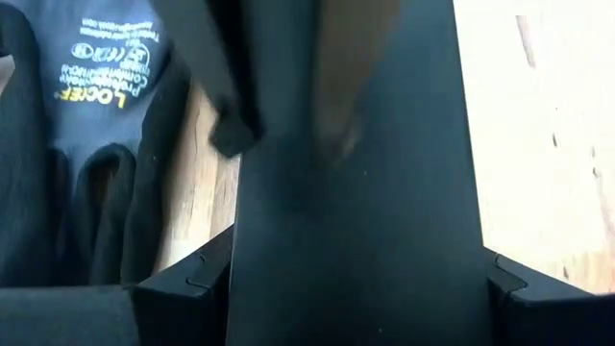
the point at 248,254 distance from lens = 6.6 cm
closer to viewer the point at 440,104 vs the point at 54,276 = The point at 440,104
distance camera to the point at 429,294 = 6.3 cm
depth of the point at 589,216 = 11.0 cm
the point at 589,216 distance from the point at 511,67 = 6.4 cm
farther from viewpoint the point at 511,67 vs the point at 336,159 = The point at 511,67
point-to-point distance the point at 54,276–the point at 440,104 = 13.2 cm
